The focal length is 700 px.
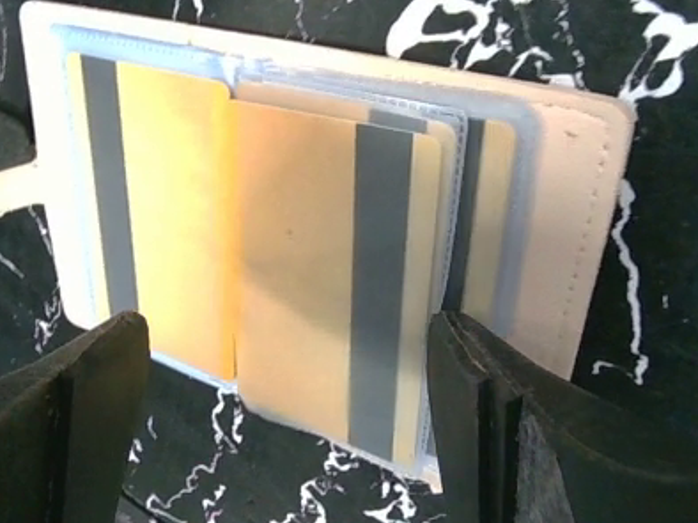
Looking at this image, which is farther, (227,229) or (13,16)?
(13,16)

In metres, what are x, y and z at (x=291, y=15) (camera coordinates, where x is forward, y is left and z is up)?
(0.151, 0.013, 0.054)

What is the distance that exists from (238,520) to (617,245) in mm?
163

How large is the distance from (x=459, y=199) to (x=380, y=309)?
0.034 meters

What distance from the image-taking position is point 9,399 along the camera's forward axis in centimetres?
8.9

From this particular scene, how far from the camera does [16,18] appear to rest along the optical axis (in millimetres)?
192

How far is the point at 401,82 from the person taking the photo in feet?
0.461

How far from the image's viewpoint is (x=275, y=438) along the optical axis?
21.2cm

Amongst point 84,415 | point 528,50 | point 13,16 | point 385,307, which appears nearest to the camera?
point 84,415

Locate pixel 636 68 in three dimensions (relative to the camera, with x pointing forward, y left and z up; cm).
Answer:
(12.4, -5.1, 3.4)

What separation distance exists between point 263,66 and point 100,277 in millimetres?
90

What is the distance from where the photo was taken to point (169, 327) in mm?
199

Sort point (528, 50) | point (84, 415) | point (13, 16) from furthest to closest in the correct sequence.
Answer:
point (13, 16) > point (528, 50) > point (84, 415)

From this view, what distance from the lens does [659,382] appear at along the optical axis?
0.479 feet

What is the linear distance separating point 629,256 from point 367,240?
0.053 meters

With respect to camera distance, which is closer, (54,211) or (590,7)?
(590,7)

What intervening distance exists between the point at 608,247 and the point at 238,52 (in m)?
0.091

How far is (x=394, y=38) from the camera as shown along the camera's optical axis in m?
0.142

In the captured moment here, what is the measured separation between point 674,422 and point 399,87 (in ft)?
0.295

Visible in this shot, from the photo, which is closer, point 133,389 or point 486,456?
point 486,456

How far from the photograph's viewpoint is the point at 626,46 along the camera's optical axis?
0.404ft

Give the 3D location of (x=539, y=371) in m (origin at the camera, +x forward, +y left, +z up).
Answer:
(0.106, -0.028, -0.016)

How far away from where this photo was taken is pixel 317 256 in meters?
0.162
